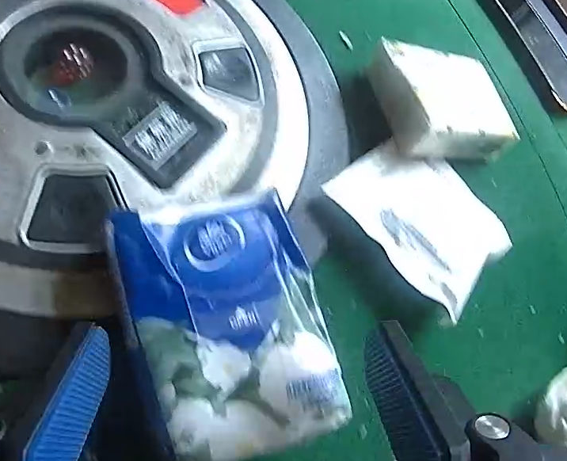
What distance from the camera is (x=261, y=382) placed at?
4.70 inches

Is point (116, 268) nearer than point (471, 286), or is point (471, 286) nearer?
point (116, 268)

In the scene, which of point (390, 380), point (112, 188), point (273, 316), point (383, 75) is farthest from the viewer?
point (383, 75)

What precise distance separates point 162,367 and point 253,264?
36 millimetres

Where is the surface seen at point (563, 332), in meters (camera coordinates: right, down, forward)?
(0.150, 0.055, 0.226)

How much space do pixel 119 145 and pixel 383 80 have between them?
12.5 centimetres

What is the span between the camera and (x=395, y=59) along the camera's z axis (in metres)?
0.211

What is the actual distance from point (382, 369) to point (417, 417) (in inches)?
0.95

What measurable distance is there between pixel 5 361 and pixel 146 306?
0.155 ft

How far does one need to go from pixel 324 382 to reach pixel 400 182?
107mm

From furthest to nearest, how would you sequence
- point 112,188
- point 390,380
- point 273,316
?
point 112,188 → point 273,316 → point 390,380

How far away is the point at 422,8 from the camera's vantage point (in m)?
0.293

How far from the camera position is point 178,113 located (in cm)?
17.7

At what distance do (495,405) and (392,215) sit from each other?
0.095 metres

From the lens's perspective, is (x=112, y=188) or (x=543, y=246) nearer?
(x=112, y=188)

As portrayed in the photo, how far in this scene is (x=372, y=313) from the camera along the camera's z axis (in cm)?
17.9

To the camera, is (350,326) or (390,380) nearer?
(390,380)

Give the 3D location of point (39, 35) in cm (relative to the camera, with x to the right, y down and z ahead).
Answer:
(-9.5, -7.6, 16.3)

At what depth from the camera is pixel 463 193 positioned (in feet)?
0.725

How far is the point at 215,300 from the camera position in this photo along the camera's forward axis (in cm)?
12.2

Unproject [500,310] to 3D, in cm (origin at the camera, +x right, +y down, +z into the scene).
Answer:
(10.1, 3.8, 20.9)

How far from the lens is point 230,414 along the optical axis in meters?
0.115

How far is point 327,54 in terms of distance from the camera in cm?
22.8
